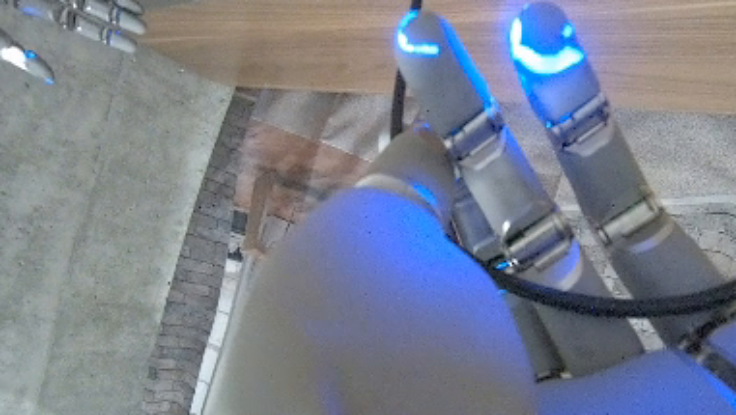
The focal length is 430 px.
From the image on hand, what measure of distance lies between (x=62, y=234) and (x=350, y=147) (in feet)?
1.93

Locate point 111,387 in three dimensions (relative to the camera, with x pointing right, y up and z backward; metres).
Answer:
(-0.564, -0.375, -1.009)

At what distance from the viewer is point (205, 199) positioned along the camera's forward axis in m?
1.03

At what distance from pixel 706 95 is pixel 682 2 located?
138mm

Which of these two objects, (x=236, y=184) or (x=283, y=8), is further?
(x=236, y=184)

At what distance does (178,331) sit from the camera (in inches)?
39.67

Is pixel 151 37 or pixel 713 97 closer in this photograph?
pixel 713 97

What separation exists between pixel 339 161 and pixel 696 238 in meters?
0.56

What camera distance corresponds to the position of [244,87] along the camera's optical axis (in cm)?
102.3

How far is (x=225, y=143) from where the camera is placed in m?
1.03

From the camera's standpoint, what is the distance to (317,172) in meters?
0.82

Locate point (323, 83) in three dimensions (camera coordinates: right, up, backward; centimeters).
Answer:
(-6.9, 19.1, -79.8)

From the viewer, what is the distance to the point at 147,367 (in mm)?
1059

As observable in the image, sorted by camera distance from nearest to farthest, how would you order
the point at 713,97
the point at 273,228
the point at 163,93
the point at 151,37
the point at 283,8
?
the point at 713,97 < the point at 283,8 < the point at 273,228 < the point at 151,37 < the point at 163,93

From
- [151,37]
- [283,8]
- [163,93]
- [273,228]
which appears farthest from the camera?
[163,93]

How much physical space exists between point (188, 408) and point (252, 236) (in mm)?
382

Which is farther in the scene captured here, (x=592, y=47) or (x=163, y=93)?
(x=163, y=93)

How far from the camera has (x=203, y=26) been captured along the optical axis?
747mm

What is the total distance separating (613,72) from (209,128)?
2.962ft

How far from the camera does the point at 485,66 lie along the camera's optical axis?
0.52 metres

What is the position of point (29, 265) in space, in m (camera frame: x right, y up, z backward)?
(-0.617, -0.108, -0.892)

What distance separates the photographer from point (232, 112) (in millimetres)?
1031

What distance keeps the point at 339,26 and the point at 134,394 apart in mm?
926
